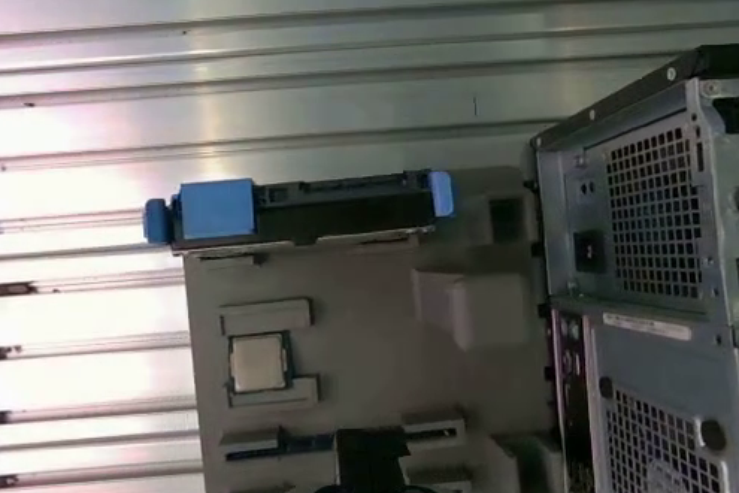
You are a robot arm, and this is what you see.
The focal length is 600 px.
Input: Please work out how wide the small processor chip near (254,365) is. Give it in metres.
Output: 0.035 metres
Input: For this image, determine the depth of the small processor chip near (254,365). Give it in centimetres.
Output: 35.8 centimetres
